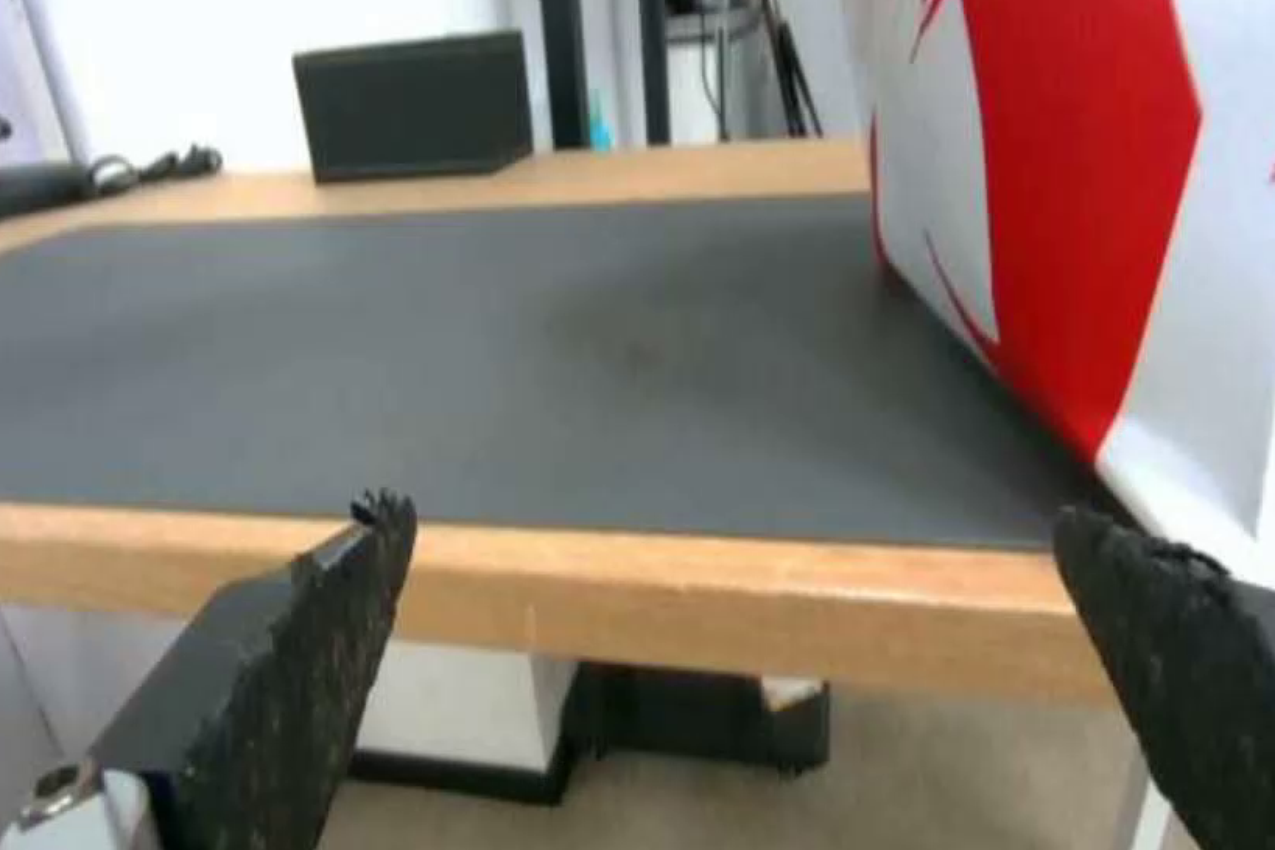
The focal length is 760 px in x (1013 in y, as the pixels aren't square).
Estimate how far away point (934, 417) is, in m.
0.276
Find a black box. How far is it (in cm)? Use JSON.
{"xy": [439, 106], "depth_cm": 73.6}
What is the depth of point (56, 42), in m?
0.924
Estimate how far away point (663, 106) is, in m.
1.521
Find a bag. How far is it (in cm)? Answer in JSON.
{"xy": [1145, 164], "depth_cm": 17.8}
